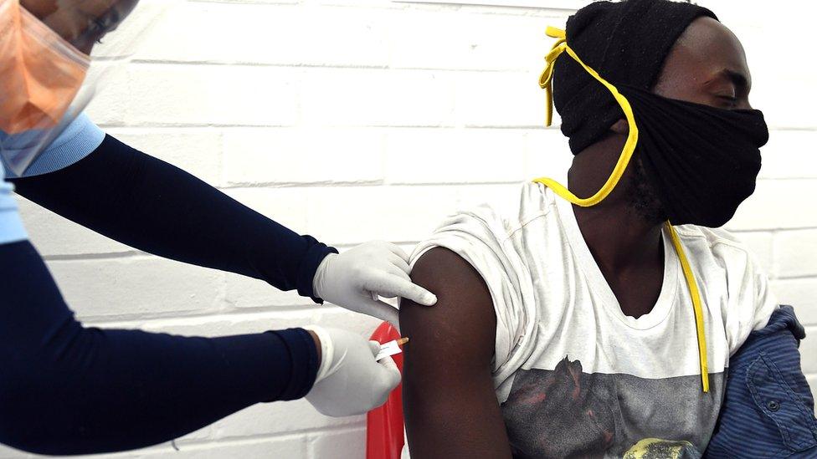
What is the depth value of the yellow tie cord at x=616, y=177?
1.35 metres
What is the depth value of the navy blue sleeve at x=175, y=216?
1.31 metres
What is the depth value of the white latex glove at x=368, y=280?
1.31 metres
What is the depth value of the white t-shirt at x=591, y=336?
1.32 metres
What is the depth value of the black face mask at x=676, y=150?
1.33 metres
